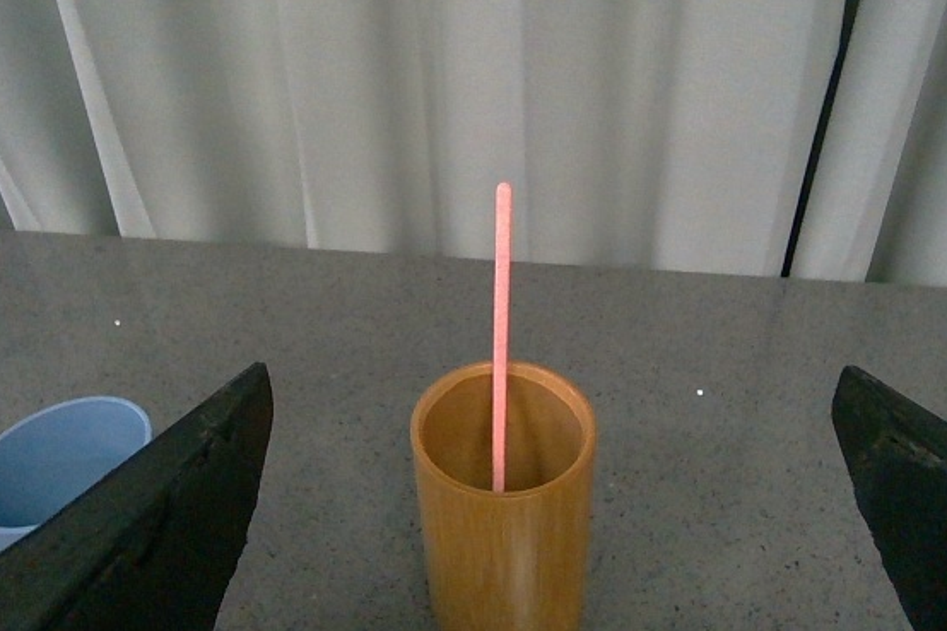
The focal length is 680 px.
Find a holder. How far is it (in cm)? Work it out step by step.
Position in the image: (501, 517)
Opposite edges: (419, 497), (590, 497)
Span in the image = 590 - 419 = 171 px
Real span ≈ 7.1 cm
Distance from the camera = focal length * real span / span in the image = 680 * 7.1 / 171 = 28.2 cm
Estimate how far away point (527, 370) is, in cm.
31.9
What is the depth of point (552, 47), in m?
0.539
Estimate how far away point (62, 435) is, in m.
0.338
